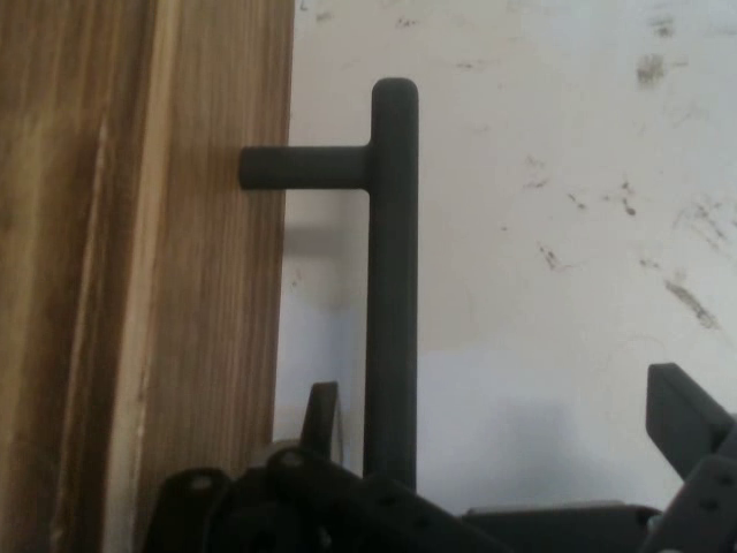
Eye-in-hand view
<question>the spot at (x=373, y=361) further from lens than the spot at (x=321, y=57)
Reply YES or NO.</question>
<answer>NO</answer>
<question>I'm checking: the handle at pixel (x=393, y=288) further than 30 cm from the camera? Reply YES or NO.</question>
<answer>NO</answer>
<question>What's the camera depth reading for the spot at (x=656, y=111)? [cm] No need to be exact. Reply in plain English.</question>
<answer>Looking through the camera, the spot at (x=656, y=111) is about 27 cm away.</answer>
